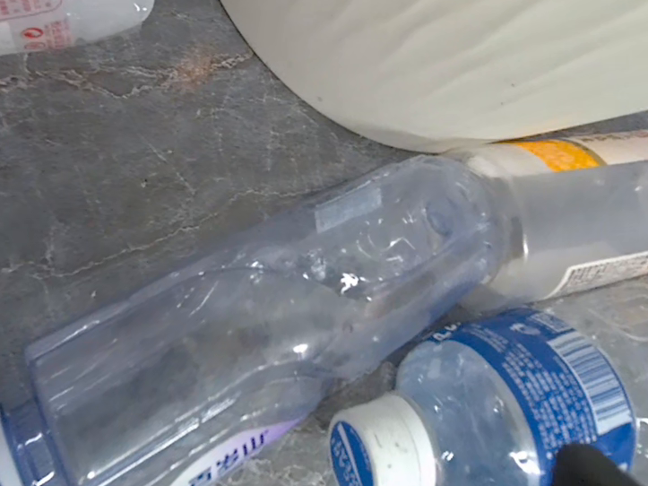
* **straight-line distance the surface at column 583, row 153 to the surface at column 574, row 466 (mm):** 169
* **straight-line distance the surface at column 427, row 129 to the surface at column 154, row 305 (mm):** 120
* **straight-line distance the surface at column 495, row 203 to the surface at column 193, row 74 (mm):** 118
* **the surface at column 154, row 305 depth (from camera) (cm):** 17
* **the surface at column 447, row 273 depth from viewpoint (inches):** 8
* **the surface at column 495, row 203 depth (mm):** 220
